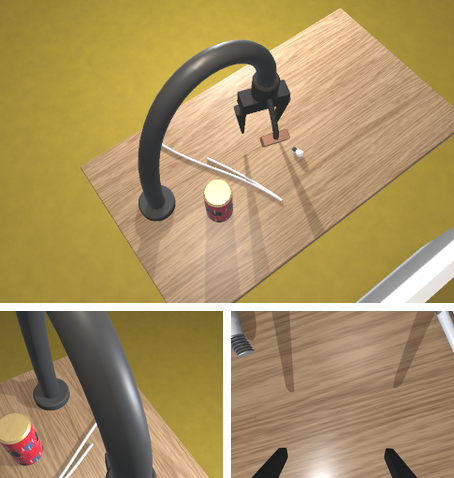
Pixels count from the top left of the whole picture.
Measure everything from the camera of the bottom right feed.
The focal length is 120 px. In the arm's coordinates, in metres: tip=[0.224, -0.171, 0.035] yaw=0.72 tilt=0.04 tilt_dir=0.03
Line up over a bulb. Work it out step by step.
Bulb: pixel (239, 337)
Where the gripper would land: (336, 433)
Gap right in the picture ≈ -0.068 m
Gap up in the picture ≈ 0.090 m
Picture right, in the arm's axes = (cos(yaw), sin(yaw)) = (cos(0.72), sin(0.72)) = (0.752, 0.659)
Picture up, in the arm's axes = (-sin(yaw), cos(yaw)) = (-0.659, 0.752)
Move = gap right × picture right + gap up × picture up = -0.068 × (0.752, 0.659) + 0.090 × (-0.659, 0.752) = (-0.110, 0.023) m
Target = tip + move = (0.224, -0.171) + (-0.110, 0.023) = (0.114, -0.148) m
Length of the move = √((-0.110)² + 0.023²) = 0.112 m
Lined up before moving (within 0.02 m)? 0.112 ≥ 0.02, so no
